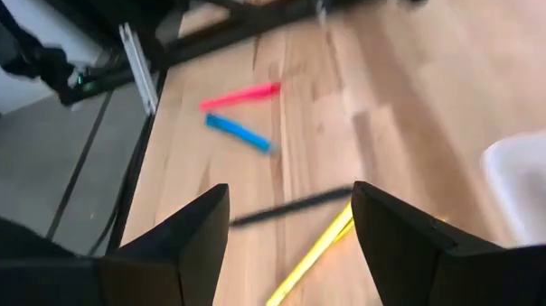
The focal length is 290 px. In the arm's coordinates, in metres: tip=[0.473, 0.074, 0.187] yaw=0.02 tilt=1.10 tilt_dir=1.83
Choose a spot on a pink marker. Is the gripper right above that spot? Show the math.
Pink marker: pixel (261, 90)
Where the gripper would land: (370, 295)
Error right in the image: about -0.089 m
Error up in the image: about 0.273 m
Image right, in the arm's axes = (cos(yaw), sin(yaw)) = (cos(0.02), sin(0.02)) = (1.000, 0.020)
Image up, in the arm's axes = (-sin(yaw), cos(yaw)) = (-0.020, 1.000)
Move = error right * image right + error up * image up = -0.089 * (1.000, 0.020) + 0.273 * (-0.020, 1.000) = (-0.094, 0.271) m
Target = tip + move = (0.473, 0.074) + (-0.094, 0.271) = (0.379, 0.345) m
Distance to move = sqrt((-0.094)^2 + 0.271^2) = 0.287 m
Lined up (within 0.02 m)? 0.287 >= 0.02, so no
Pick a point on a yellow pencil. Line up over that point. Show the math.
Yellow pencil: pixel (342, 224)
Where the gripper would land: (370, 295)
Error right in the image: about -0.011 m
Error up in the image: about 0.060 m
Image right, in the arm's axes = (cos(yaw), sin(yaw)) = (cos(0.02), sin(0.02)) = (1.000, 0.020)
Image up, in the arm's axes = (-sin(yaw), cos(yaw)) = (-0.020, 1.000)
Move = error right * image right + error up * image up = -0.011 * (1.000, 0.020) + 0.060 * (-0.020, 1.000) = (-0.012, 0.060) m
Target = tip + move = (0.473, 0.074) + (-0.012, 0.060) = (0.461, 0.134) m
Distance to move = sqrt((-0.012)^2 + 0.060^2) = 0.061 m
Lined up already (within 0.02 m)? 0.061 >= 0.02, so no
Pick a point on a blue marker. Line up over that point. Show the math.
Blue marker: pixel (215, 121)
Where the gripper would land: (370, 295)
Error right in the image: about -0.160 m
Error up in the image: about 0.237 m
Image right, in the arm's axes = (cos(yaw), sin(yaw)) = (cos(0.02), sin(0.02)) = (1.000, 0.020)
Image up, in the arm's axes = (-sin(yaw), cos(yaw)) = (-0.020, 1.000)
Move = error right * image right + error up * image up = -0.160 * (1.000, 0.020) + 0.237 * (-0.020, 1.000) = (-0.165, 0.234) m
Target = tip + move = (0.473, 0.074) + (-0.165, 0.234) = (0.308, 0.308) m
Distance to move = sqrt((-0.165)^2 + 0.234^2) = 0.286 m
Lined up already (within 0.02 m)? 0.286 >= 0.02, so no
